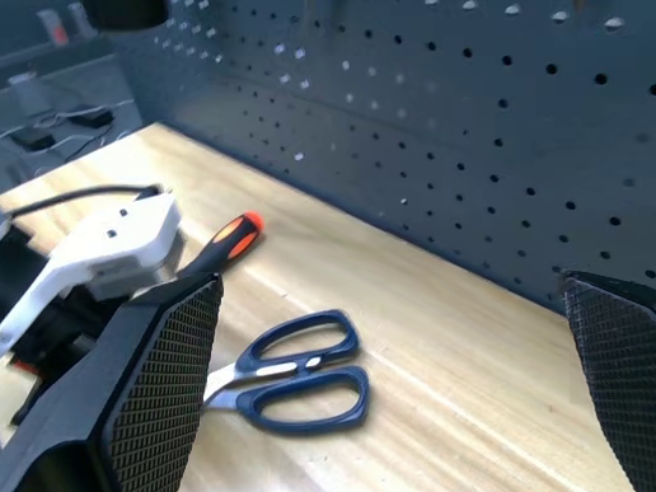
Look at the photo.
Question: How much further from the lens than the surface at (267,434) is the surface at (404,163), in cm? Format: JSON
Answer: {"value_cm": 7.4}

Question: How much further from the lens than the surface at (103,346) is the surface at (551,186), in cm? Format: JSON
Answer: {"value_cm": 23.9}

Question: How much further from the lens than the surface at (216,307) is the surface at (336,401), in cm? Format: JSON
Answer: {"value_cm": 22.0}

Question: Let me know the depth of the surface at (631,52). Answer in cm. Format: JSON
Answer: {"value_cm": 23.4}

